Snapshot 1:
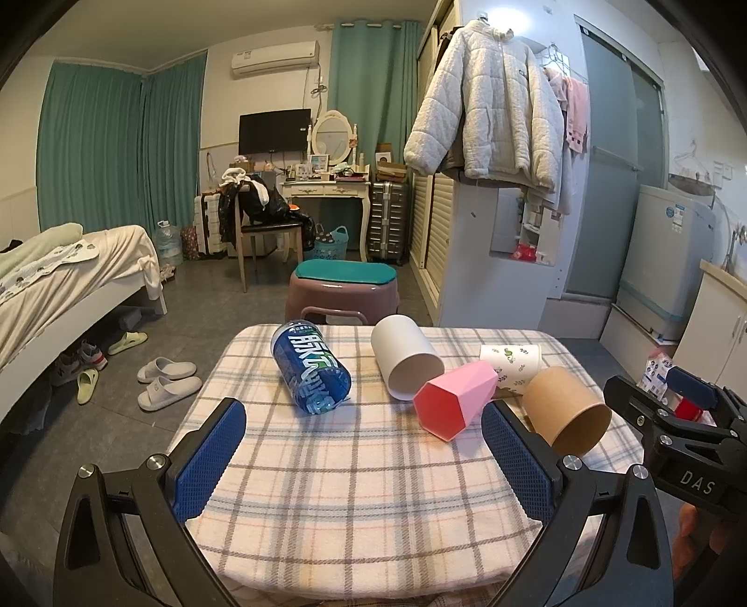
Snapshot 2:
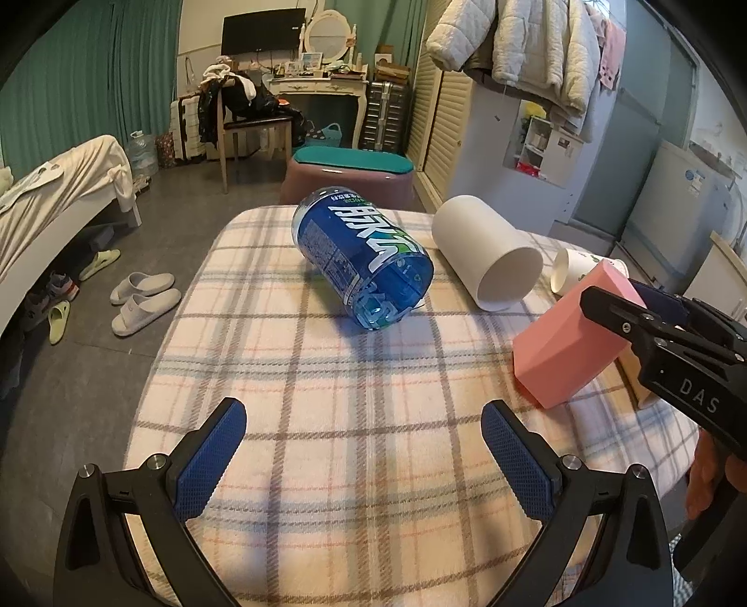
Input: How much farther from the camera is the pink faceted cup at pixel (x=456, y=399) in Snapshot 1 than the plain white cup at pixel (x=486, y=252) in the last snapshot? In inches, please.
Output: 2.1 inches
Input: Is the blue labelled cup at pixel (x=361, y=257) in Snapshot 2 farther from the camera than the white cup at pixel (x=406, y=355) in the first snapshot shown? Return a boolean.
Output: False
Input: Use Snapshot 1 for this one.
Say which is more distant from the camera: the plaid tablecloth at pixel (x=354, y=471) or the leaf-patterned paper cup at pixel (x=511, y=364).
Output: The leaf-patterned paper cup
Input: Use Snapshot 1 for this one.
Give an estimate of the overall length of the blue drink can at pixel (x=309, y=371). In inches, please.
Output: 4.6 inches
